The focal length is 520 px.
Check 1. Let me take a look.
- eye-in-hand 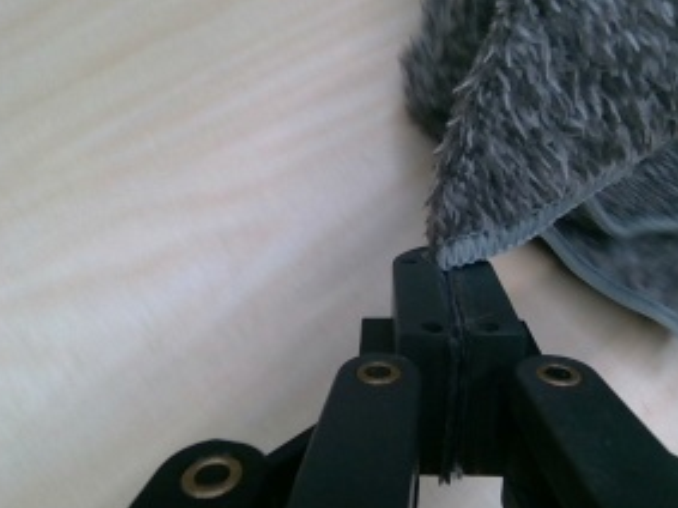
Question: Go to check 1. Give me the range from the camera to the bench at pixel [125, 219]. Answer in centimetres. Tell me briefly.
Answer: 15.5cm.

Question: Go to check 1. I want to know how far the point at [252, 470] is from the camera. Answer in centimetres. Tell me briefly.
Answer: The camera is 6.0cm from the point at [252, 470].

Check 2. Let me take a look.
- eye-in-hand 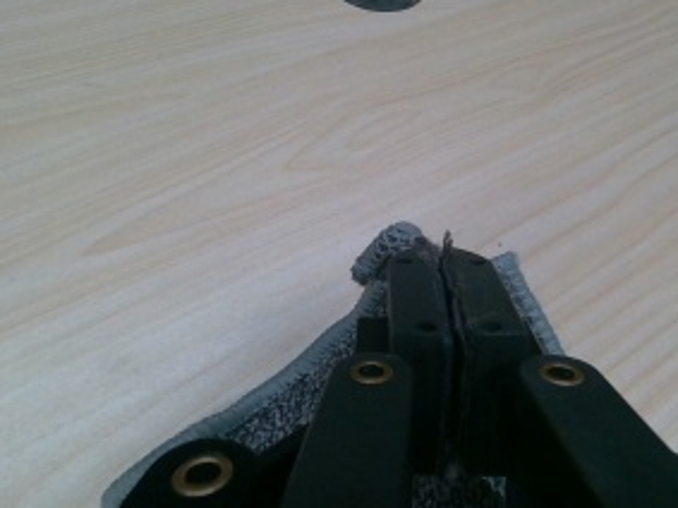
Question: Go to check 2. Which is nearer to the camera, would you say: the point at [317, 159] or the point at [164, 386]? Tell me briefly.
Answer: The point at [164, 386] is in front.

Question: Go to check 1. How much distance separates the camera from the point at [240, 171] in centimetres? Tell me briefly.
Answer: Close to 16.3cm.

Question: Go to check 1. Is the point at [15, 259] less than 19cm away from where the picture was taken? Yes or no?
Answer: yes

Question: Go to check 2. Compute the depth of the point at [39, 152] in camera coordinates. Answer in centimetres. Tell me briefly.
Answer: Looks like 19.9cm.

